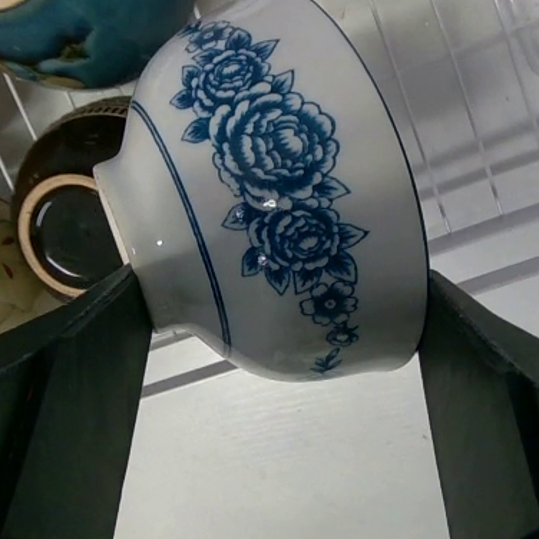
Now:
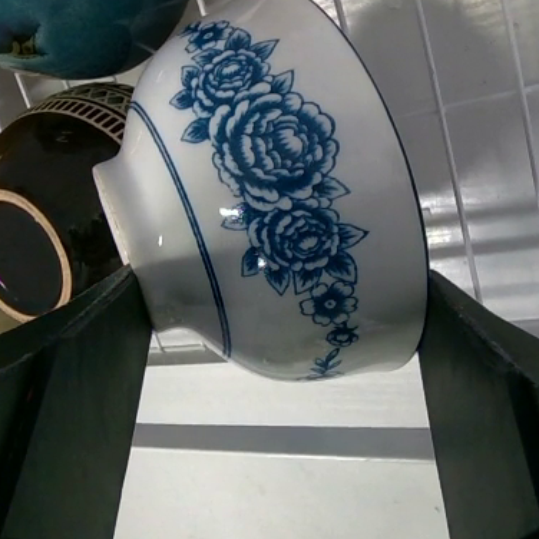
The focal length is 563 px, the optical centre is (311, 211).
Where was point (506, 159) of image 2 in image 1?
[440, 118]
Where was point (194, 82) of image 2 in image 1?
moved
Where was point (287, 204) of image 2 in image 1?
moved
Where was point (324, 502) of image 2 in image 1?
[328, 465]
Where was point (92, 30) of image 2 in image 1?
[129, 34]
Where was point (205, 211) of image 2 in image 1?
moved
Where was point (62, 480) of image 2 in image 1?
on the gripper
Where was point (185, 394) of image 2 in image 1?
[182, 396]
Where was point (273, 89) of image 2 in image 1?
moved
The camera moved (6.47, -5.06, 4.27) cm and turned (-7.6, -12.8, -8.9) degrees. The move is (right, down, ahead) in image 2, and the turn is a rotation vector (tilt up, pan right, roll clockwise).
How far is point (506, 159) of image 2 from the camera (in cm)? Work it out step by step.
Same point in image 1: (440, 118)
Lens distortion: small
Corrected for the turn = (440, 118) rotated by (7.6, 12.8, 8.9) degrees = (609, 62)
Disparity in x = 609 - 506 = 103 px
Pixels from centre = 609 - 311 = 298 px
Depth = (focal length × move right - pixels from centre × move ahead) / disparity = (563 × 6.47 - 298 × 4.27) / 103 = (3642.61 - 1272.46) / 103 = 2370.15 / 103 = 23.0 cm
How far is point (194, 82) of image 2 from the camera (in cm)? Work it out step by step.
Same point in image 1: it moved, so can't triangulate
Depth by eye ≈ 12.6 cm
